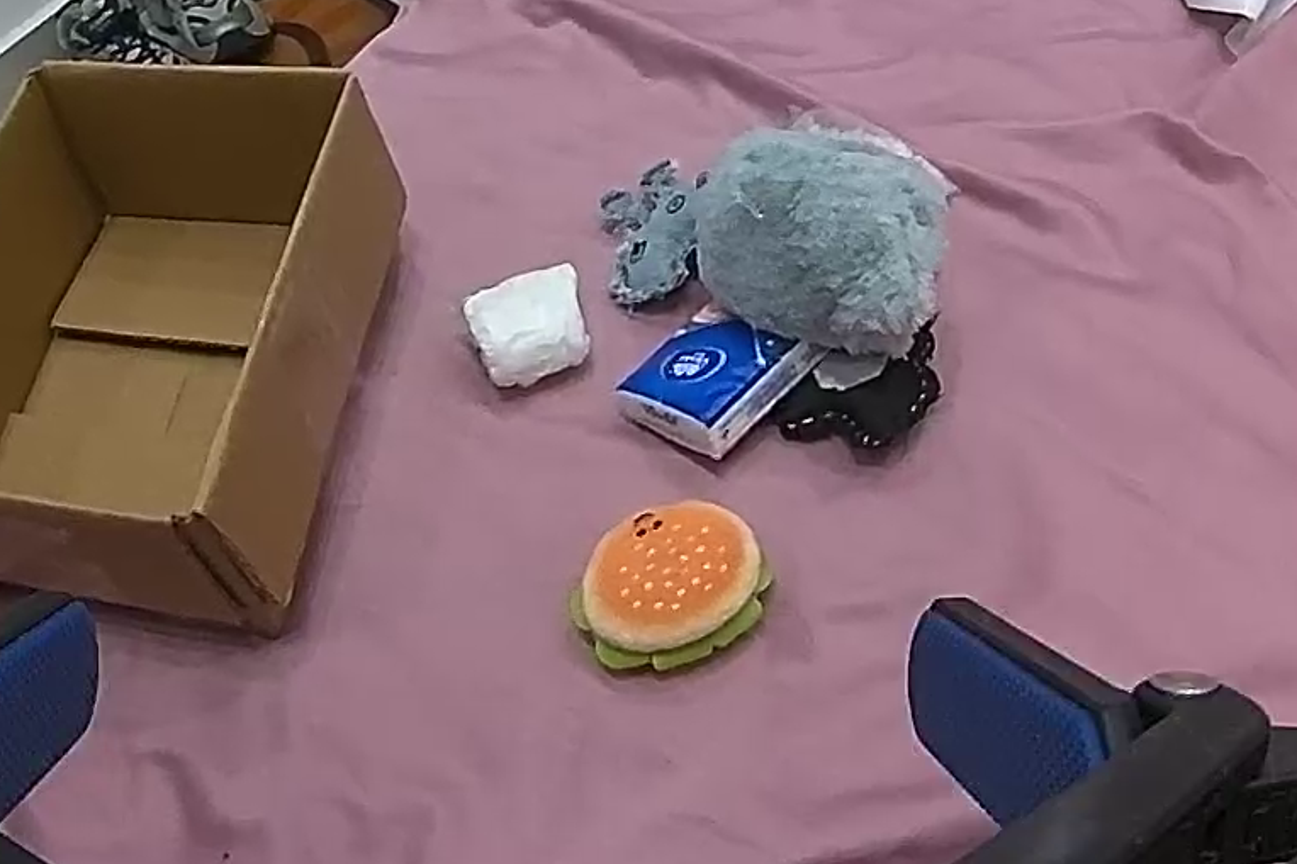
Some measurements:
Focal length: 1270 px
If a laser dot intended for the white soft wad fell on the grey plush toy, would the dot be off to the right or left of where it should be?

right

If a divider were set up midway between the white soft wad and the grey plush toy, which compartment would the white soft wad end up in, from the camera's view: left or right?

left

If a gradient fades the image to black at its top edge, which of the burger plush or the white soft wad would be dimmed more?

the white soft wad

